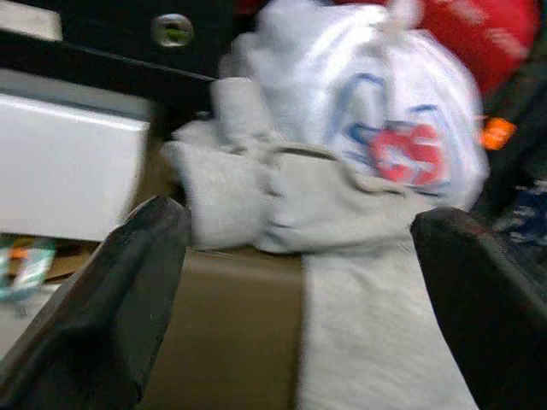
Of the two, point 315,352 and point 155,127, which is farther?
point 155,127

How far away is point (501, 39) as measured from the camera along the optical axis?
1.328 feet

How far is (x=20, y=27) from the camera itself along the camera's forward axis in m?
0.258

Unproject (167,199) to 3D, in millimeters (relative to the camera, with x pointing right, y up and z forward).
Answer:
(-29, 0, 94)

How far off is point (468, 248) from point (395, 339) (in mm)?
210

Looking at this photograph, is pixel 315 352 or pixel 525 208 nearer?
pixel 315 352

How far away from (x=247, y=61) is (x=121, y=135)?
0.151 meters

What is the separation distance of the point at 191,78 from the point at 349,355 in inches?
10.05

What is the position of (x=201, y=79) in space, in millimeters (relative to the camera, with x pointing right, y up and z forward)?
(-63, 104, 297)

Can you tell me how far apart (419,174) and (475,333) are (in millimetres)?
298

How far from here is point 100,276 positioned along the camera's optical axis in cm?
6.1

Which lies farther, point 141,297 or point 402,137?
point 402,137

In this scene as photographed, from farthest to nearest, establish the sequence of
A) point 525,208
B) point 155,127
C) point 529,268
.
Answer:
1. point 525,208
2. point 155,127
3. point 529,268

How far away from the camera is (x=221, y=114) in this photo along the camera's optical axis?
0.948 feet

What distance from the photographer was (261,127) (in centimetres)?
31.0

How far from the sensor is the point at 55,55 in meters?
0.271

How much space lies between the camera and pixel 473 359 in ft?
0.241

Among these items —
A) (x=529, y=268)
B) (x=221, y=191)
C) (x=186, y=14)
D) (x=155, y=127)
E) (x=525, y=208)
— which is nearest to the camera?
(x=529, y=268)

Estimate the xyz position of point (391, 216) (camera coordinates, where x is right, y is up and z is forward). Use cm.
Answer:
(9.8, -1.3, 29.2)

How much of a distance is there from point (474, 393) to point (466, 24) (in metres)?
0.430

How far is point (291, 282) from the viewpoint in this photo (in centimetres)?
25.8

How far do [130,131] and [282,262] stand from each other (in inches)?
7.60

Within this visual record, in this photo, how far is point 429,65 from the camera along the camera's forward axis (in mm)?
379
